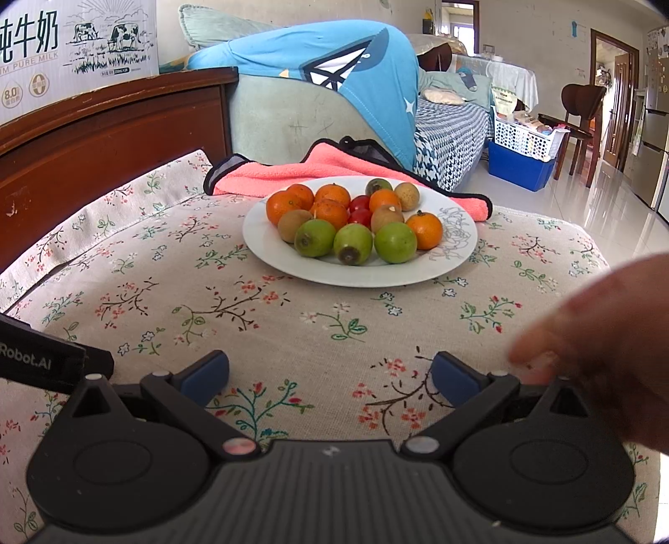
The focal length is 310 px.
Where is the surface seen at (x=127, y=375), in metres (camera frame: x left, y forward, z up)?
(0.117, 0.146, -0.054)

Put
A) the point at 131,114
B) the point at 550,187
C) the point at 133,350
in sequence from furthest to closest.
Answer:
the point at 550,187, the point at 131,114, the point at 133,350

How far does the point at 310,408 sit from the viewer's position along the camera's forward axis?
0.445 ft

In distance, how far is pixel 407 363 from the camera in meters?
0.156

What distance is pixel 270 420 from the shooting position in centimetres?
13.0

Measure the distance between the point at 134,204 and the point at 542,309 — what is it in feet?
1.448

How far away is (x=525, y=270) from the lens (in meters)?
0.230

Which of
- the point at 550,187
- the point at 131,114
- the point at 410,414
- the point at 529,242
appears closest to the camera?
the point at 410,414

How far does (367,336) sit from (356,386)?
0.034 m

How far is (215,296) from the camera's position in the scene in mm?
203

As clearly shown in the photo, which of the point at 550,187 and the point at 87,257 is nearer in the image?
the point at 87,257

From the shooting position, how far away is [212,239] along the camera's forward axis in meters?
0.267

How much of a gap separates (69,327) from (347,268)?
0.217 meters

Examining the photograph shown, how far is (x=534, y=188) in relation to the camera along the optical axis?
138.6cm

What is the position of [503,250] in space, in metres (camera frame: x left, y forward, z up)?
(-0.160, 0.254, 0.029)

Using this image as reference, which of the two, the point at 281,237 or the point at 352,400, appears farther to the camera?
the point at 281,237

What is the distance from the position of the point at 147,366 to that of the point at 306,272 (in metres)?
0.118

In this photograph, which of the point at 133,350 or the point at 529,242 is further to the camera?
the point at 529,242

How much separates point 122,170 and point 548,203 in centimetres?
172.3

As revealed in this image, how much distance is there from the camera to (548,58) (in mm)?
2594

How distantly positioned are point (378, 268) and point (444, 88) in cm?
183.7

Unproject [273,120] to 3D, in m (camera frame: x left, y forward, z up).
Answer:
(0.090, 0.445, 0.258)

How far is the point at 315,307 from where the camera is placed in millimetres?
192
